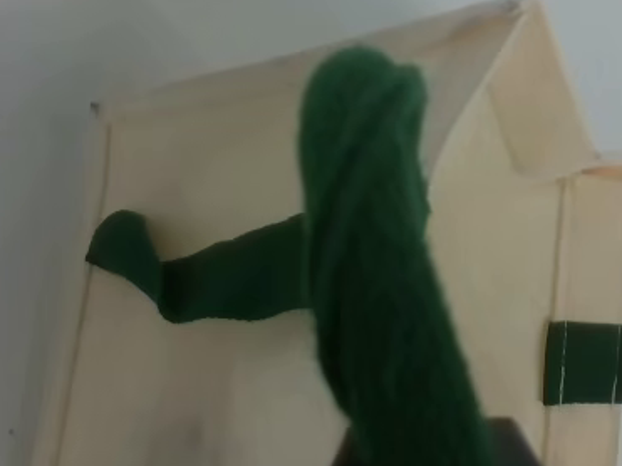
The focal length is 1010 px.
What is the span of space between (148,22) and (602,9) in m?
0.227

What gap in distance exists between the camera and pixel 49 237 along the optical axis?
0.464 meters

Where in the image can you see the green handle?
(379, 292)

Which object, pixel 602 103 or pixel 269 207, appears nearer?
pixel 269 207

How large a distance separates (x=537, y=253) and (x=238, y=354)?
0.135m

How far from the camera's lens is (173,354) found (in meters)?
0.415

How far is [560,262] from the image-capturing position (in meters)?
0.439

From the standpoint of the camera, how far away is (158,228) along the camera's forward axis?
0.428m

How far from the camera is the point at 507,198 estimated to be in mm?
421

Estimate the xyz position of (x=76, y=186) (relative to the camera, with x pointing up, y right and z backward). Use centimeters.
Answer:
(2.1, -10.5, -47.0)

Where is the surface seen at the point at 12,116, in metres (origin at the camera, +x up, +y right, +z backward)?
(0.052, -0.133, -0.474)

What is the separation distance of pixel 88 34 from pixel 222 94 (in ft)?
0.304

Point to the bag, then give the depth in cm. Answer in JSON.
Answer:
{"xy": [228, 409], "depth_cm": 39.9}

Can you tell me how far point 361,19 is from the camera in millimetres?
500

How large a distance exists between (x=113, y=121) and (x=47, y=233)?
57 millimetres

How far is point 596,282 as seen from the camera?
17.37 inches

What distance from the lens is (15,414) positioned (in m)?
0.447
